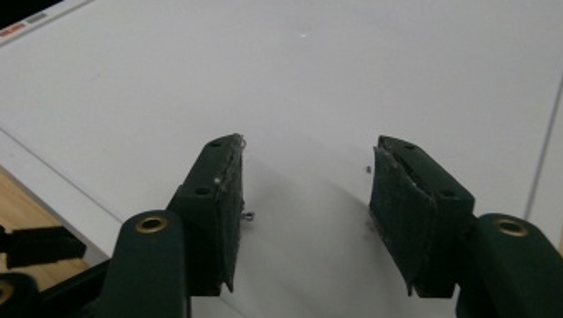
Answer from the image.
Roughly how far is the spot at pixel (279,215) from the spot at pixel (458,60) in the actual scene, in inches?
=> 5 in
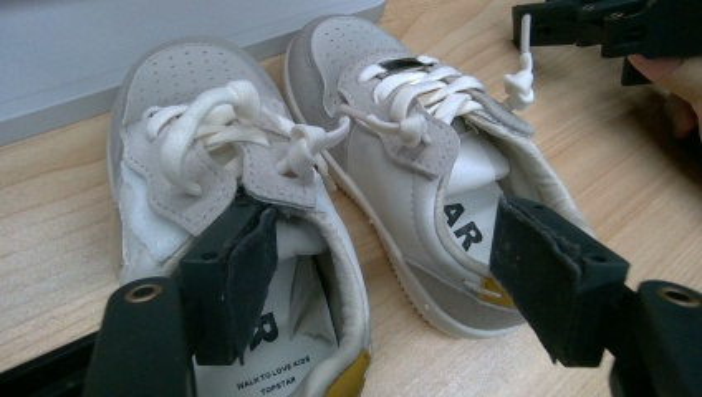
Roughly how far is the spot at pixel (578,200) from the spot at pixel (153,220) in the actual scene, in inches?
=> 8 in
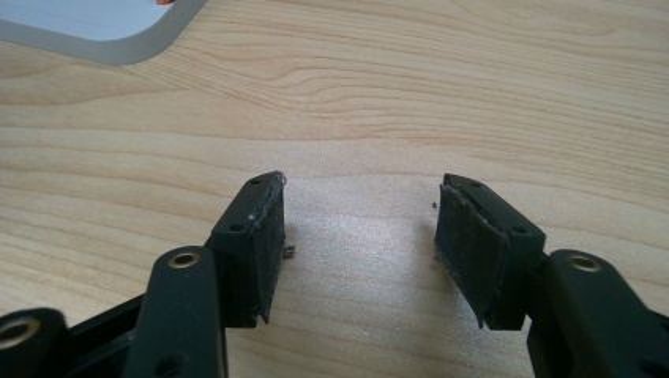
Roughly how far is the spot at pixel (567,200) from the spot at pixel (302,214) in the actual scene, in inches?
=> 4 in
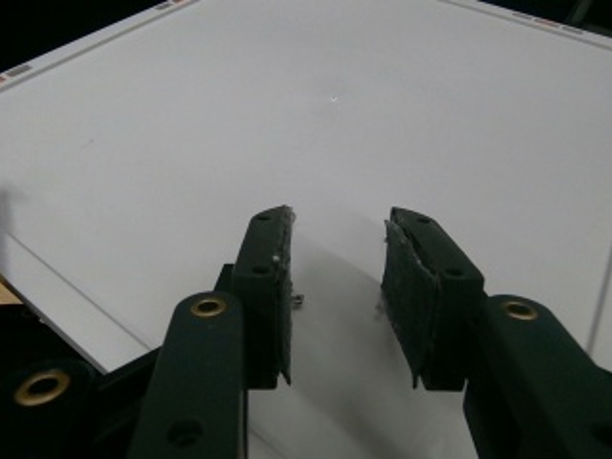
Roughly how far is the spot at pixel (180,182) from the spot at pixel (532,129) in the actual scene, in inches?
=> 5 in
